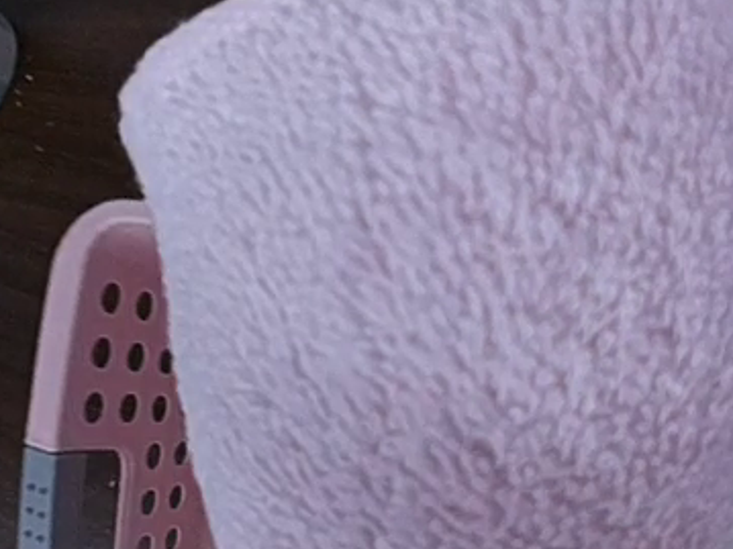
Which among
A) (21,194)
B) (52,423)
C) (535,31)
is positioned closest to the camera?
(535,31)

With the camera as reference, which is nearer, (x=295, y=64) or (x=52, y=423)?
(x=295, y=64)

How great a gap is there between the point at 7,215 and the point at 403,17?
0.283 m

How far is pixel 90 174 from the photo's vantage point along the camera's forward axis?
0.888ft

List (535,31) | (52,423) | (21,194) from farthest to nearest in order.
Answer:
(21,194), (52,423), (535,31)

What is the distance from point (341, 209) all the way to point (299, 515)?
25 millimetres

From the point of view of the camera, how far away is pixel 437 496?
52 mm

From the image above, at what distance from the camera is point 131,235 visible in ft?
0.551

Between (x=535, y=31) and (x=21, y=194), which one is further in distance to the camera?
(x=21, y=194)

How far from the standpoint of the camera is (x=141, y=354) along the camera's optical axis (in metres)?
0.189

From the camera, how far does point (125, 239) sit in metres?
0.169

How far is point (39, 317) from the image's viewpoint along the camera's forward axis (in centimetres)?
26.6

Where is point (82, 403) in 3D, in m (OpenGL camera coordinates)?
(-0.074, -0.032, -0.166)

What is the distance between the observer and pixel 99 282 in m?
0.169

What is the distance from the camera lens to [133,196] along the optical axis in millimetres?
263

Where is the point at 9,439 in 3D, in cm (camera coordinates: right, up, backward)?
(-15.2, -6.7, -26.1)

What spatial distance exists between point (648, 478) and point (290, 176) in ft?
0.121

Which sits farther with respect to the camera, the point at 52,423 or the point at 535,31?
the point at 52,423

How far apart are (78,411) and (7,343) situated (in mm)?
131

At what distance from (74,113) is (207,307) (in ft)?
0.851

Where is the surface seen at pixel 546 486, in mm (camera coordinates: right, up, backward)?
(14, -16, -51)

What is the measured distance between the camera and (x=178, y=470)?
0.680 ft

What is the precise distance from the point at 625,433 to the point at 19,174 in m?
0.297
